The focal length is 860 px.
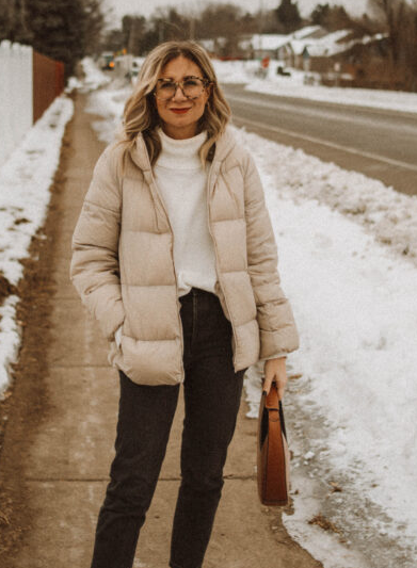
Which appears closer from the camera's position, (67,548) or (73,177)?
(67,548)

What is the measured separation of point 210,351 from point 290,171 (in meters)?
9.48

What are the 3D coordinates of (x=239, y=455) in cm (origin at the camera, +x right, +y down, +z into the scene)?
(15, 84, 417)

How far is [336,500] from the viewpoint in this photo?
3622 millimetres

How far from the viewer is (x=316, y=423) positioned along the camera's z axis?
4328 millimetres

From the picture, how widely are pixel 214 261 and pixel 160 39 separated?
0.87 m

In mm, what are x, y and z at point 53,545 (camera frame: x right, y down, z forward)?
(-604, 1020, 3283)

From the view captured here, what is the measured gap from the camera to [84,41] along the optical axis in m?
57.4

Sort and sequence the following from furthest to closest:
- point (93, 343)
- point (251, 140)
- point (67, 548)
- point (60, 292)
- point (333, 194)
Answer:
1. point (251, 140)
2. point (333, 194)
3. point (60, 292)
4. point (93, 343)
5. point (67, 548)

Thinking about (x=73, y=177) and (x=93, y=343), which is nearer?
(x=93, y=343)

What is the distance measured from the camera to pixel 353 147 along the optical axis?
15.7 m

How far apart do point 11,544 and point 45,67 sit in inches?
1004

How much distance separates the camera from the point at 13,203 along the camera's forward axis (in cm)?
1017

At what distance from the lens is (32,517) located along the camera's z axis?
3.47 meters

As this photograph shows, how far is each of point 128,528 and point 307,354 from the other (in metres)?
2.82

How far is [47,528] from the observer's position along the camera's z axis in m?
3.40

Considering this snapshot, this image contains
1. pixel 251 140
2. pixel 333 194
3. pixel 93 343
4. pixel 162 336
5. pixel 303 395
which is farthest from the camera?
pixel 251 140

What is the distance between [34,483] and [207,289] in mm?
1751

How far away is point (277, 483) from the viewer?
258 cm

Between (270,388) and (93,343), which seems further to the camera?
(93,343)

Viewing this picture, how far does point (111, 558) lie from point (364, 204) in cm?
690

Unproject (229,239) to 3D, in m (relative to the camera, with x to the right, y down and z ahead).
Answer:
(0.06, -0.13, 2.44)

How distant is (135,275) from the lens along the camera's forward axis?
2387 mm
